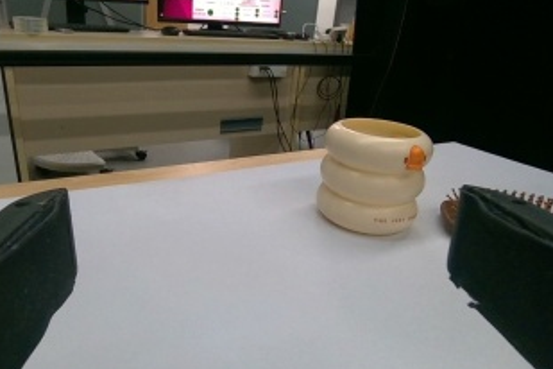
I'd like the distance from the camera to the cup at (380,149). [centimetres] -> About 34.7 centimetres from the camera.
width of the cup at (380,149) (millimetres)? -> Looks like 96 millimetres.
